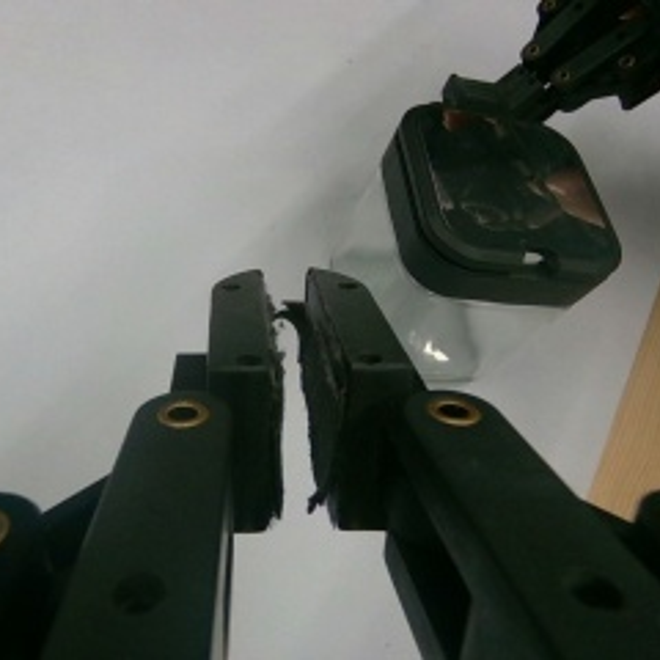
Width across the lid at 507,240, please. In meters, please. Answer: I'd put it at 0.077 m.
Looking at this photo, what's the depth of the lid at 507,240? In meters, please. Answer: It's 0.193 m away.
